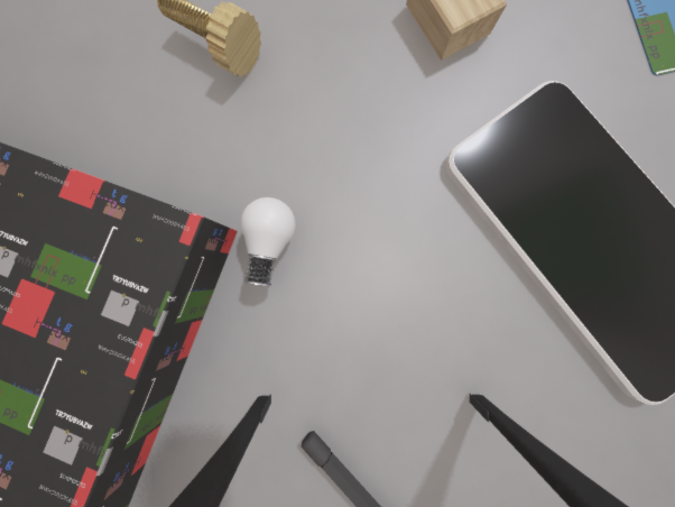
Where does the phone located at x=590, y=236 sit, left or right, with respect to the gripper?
I'd say right.

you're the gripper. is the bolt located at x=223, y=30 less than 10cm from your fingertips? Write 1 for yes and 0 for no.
0

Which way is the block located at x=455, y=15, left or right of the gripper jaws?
I'm going with right.

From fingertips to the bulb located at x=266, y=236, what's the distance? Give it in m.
approx 0.095m

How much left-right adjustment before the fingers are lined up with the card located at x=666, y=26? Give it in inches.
6.4in right or so.

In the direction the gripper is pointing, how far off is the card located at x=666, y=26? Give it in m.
0.008m in the pointing direction.

